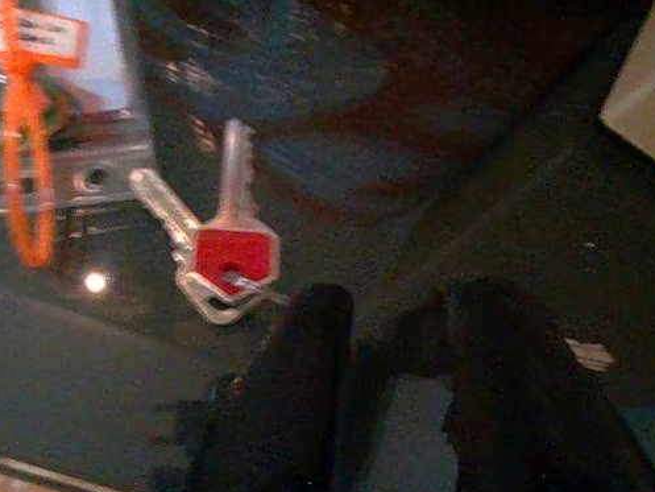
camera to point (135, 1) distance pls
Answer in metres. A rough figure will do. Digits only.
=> 0.16
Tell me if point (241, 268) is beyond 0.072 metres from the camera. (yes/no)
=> Yes
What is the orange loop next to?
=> The orange loop is next to a silver metallic object.
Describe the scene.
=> Two black gripper fingers reach up from the bottom of a dim, blurry view, with a pair of metal keys, one with a red head, at the tip of the left finger. At the upper left is a metallic object with an orange loop and tag, and a dark, shiny surface fills much of the background.
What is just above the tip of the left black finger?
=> It is a pair of metal keys, one with a red head.
